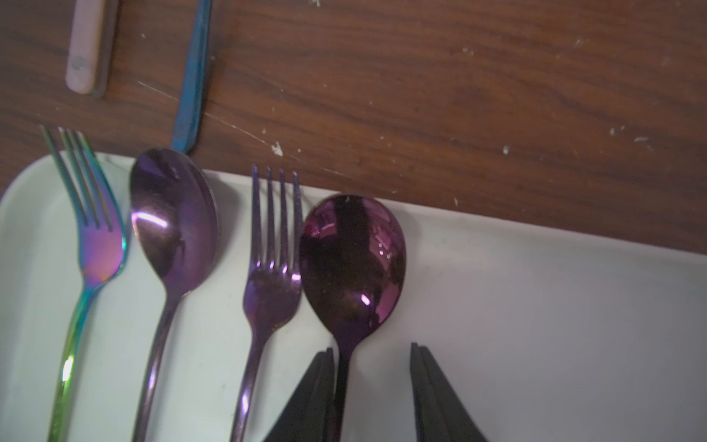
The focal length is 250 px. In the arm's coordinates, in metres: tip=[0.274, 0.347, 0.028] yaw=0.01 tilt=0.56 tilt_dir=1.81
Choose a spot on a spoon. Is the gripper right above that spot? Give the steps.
Spoon: at (344, 297)
Spot straight below the gripper: (364, 359)
Error right in the picture ≈ -0.005 m
Error up in the picture ≈ 0.026 m
Picture right, in the arm's axes = (cos(yaw), sin(yaw)) = (cos(0.01), sin(0.01)) = (1.000, 0.010)
Picture up, in the arm's axes = (-sin(yaw), cos(yaw)) = (-0.010, 1.000)
Move = error right × picture right + error up × picture up = -0.005 × (1.000, 0.010) + 0.026 × (-0.010, 1.000) = (-0.005, 0.026) m
Goal = tip + move = (0.274, 0.347) + (-0.005, 0.026) = (0.269, 0.373) m
Distance to move = √((-0.005)² + 0.026²) = 0.026 m
Lined up (within 0.02 m)? 0.026 ≥ 0.02, so no
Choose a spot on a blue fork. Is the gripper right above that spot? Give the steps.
Blue fork: at (99, 221)
Spot straight below the gripper: (364, 359)
Error right in the picture ≈ -0.119 m
Error up in the picture ≈ 0.051 m
Picture right, in the arm's axes = (cos(yaw), sin(yaw)) = (cos(0.01), sin(0.01)) = (1.000, 0.010)
Picture up, in the arm's axes = (-sin(yaw), cos(yaw)) = (-0.010, 1.000)
Move = error right × picture right + error up × picture up = -0.119 × (1.000, 0.010) + 0.051 × (-0.010, 1.000) = (-0.120, 0.050) m
Goal = tip + move = (0.274, 0.347) + (-0.120, 0.050) = (0.154, 0.397) m
Distance to move = √((-0.120)² + 0.050²) = 0.130 m
Lined up (within 0.02 m)? 0.130 ≥ 0.02, so no
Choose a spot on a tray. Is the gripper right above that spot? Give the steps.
Tray: at (560, 323)
Spot straight below the gripper: (364, 359)
Error right in the picture ≈ 0.073 m
Error up in the picture ≈ 0.015 m
Picture right, in the arm's axes = (cos(yaw), sin(yaw)) = (cos(0.01), sin(0.01)) = (1.000, 0.010)
Picture up, in the arm's axes = (-sin(yaw), cos(yaw)) = (-0.010, 1.000)
Move = error right × picture right + error up × picture up = 0.073 × (1.000, 0.010) + 0.015 × (-0.010, 1.000) = (0.073, 0.016) m
Goal = tip + move = (0.274, 0.347) + (0.073, 0.016) = (0.347, 0.363) m
Distance to move = √(0.073² + 0.016²) = 0.075 m
Lined up (within 0.02 m)? 0.075 ≥ 0.02, so no
